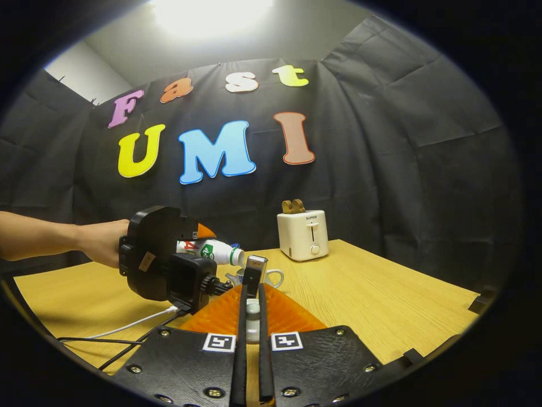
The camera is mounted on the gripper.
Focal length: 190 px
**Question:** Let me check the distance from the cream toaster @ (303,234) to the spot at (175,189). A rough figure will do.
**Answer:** 58 cm

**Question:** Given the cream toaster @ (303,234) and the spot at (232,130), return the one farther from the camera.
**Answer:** the spot at (232,130)

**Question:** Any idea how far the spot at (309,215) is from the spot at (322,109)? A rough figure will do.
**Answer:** 71 cm

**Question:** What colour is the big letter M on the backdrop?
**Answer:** Light blue

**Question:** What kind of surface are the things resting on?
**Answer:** A light wooden table

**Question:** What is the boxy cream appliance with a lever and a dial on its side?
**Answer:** It is a toaster with bread sticking out of the top.

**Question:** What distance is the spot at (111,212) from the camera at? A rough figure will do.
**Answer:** 65 cm

